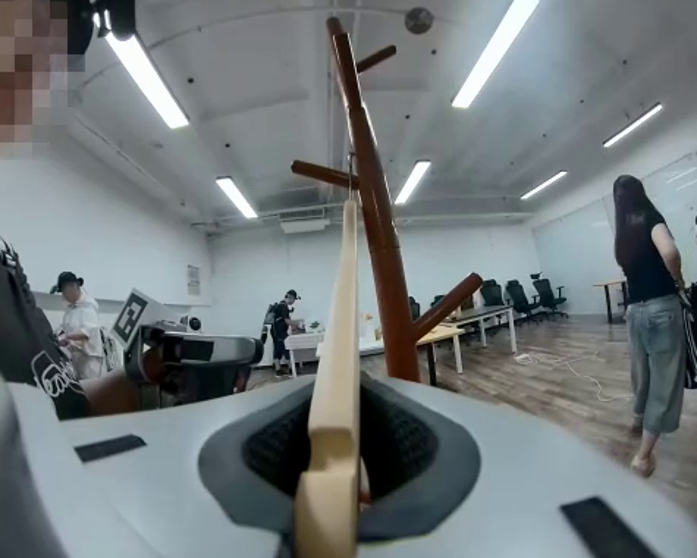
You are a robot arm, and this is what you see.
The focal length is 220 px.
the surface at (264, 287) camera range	4.4 m.
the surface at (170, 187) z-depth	2.5 m.
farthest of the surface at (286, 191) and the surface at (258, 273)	The surface at (258, 273).
